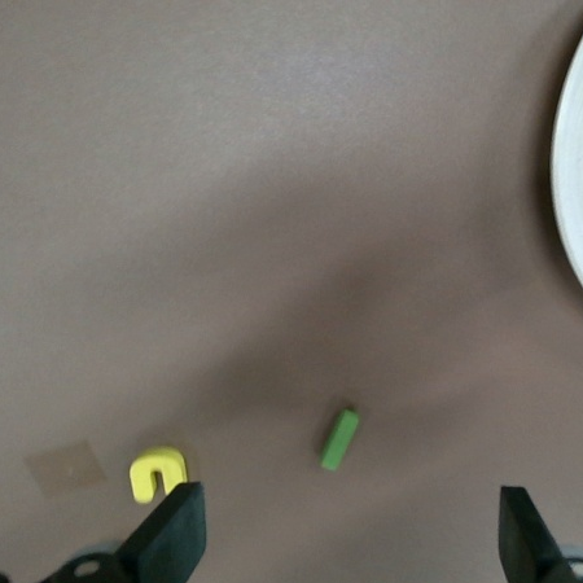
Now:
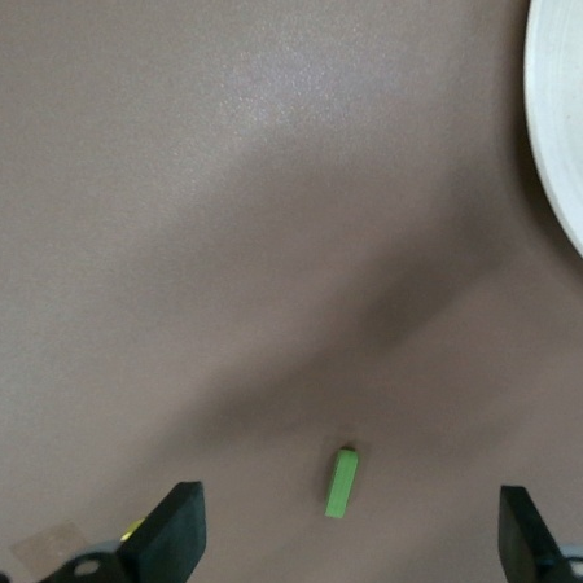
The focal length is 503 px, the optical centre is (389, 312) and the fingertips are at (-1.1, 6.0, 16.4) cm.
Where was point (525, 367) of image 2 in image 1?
[510, 361]
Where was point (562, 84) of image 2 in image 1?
[579, 133]
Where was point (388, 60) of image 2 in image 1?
[445, 86]
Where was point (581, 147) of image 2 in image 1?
out of view
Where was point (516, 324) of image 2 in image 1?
[509, 323]
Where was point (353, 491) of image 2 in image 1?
[350, 447]
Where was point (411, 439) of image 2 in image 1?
[405, 409]
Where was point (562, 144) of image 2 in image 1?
[571, 180]
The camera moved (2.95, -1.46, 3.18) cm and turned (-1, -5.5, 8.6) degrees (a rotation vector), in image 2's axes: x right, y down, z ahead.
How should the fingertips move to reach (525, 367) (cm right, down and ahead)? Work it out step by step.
Same point in image 1: (510, 361)
Lens distortion: small
With the camera's turn undone = (510, 361) rotated by (1, 5.5, -8.6) degrees = (568, 331)
Shift in x = 568 - 525 = 43 px
Pixels from centre = 568 - 389 = 179 px
Depth = (focal length × move right - pixels from centre × move ahead) / shift = (503 × 2.95 - 179 × 3.18) / 43 = (1483.85 - 569.22) / 43 = 914.63 / 43 = 21.3 cm
Right of the camera = (x - centre x) × depth / focal length = (525 - 389) × 21.3 / 503 = 5.8 cm
Down from the camera = (y - centre y) × depth / focal length = (367 - 312) × 21.3 / 503 = 2.3 cm
From the fingertips = (right, down, depth) - fingertips = (5.8, 2.3, 21.3) - (-1.1, 6.0, 16.4) = (6.9, -3.7, 4.9) cm
If I closed now, would that point be between the fingertips? no
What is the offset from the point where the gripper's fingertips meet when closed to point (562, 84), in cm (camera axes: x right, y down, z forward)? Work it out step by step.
Same point in image 1: (579, 133)
Lens distortion: small
With the camera's turn undone = (579, 133) rotated by (1, 5.5, -8.6) degrees = (606, 84)
Shift in x = 606 - 562 = 44 px
Pixels from centre = 606 - 389 = 217 px
Depth = (focal length × move right - pixels from centre × move ahead) / shift = (503 × 2.95 - 217 × 3.18) / 44 = (1483.85 - 690.06) / 44 = 793.79 / 44 = 18.0 cm
Right of the camera = (x - centre x) × depth / focal length = (562 - 389) × 18.0 / 503 = 6.2 cm
Down from the camera = (y - centre y) × depth / focal length = (84 - 312) × 18.0 / 503 = -8.2 cm
From the fingertips = (right, down, depth) - fingertips = (6.2, -8.2, 18.0) - (-1.1, 6.0, 16.4) = (7.3, -14.2, 1.6) cm
If I closed now, would that point be between the fingertips? no
